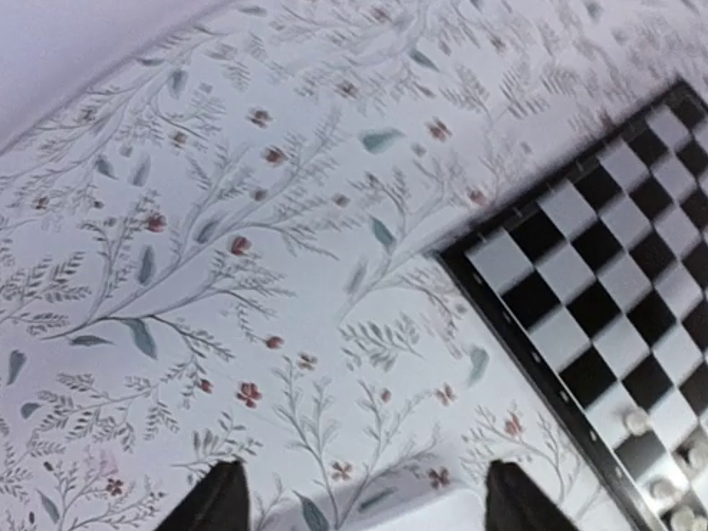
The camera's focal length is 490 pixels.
Where along the depth axis is pixel (395, 411), counting from the camera?
(A) 8.6 cm
(B) 4.6 cm
(C) 16.2 cm
(D) 30.5 cm
Answer:
(D)
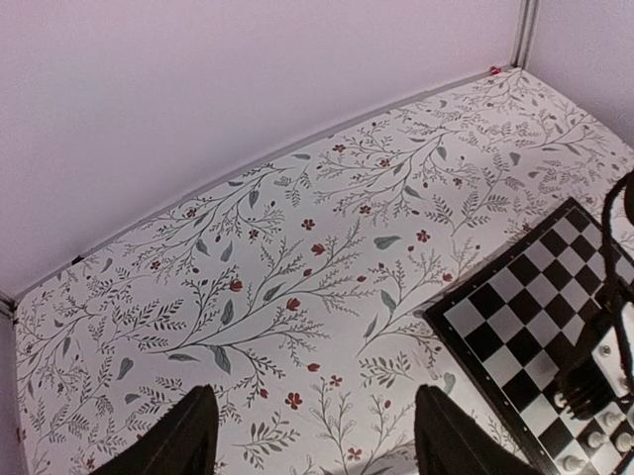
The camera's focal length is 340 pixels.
Where along the depth axis is pixel (465, 62), counting from the camera?
(A) 96.5 cm
(B) 57.8 cm
Answer:
(B)
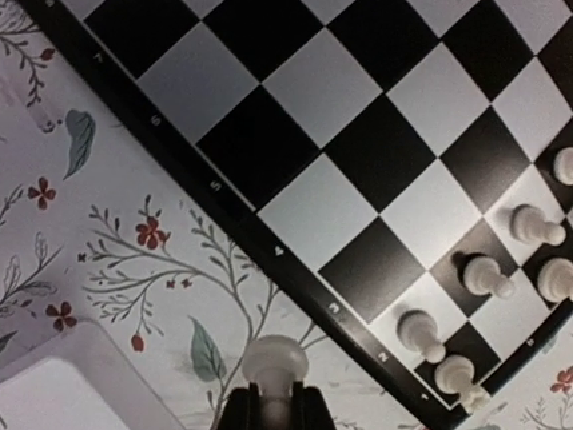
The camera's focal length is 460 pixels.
Where along the depth axis is pixel (540, 127), counting from the camera?
(A) 16.7 cm
(B) 34.7 cm
(C) 24.1 cm
Answer:
(A)
